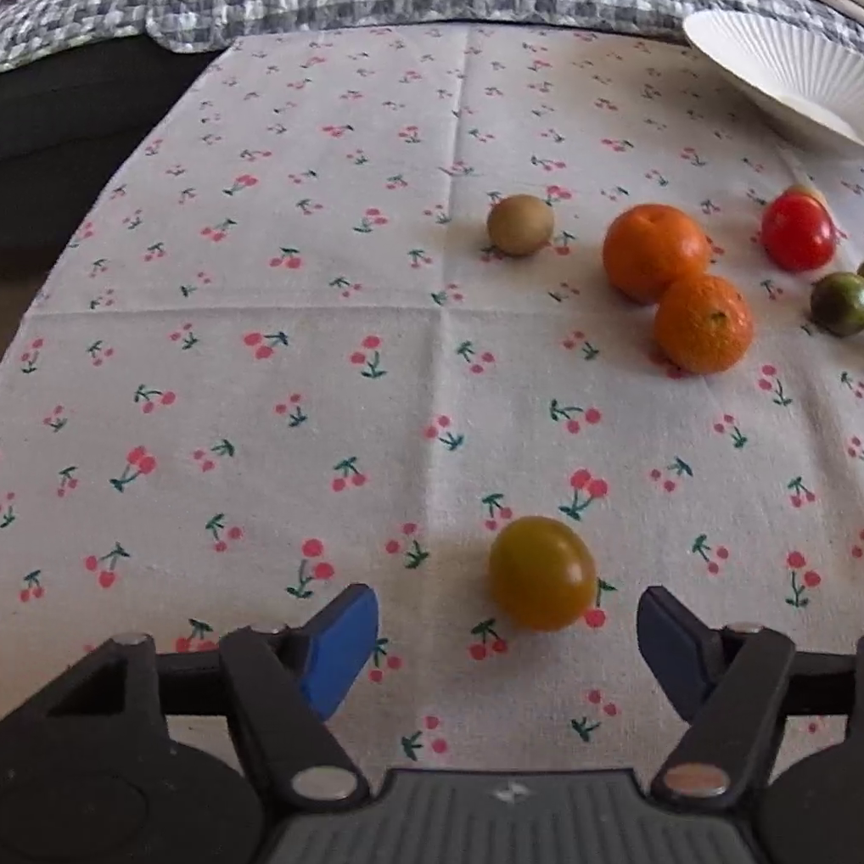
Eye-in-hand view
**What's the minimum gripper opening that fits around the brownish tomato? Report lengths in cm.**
3.0

